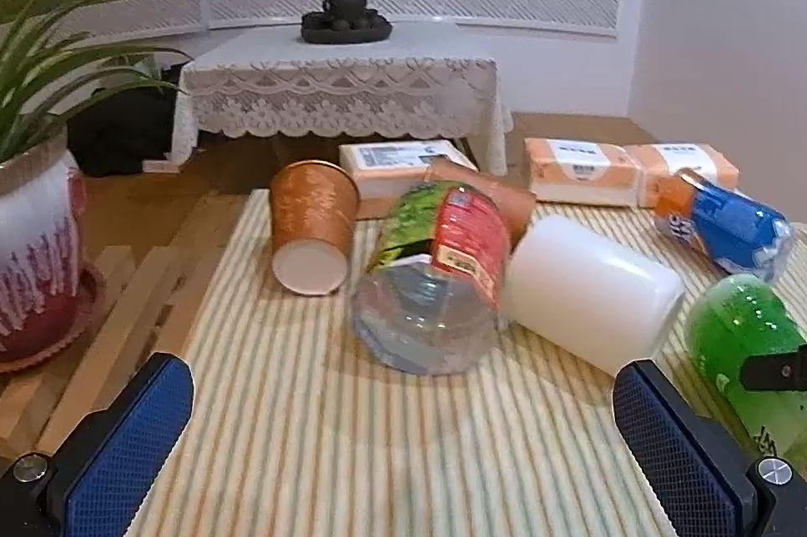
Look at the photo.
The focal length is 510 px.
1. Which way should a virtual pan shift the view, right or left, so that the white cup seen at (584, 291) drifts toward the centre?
Right.
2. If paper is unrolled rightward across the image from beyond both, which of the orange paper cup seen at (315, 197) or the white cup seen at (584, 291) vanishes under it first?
The orange paper cup.
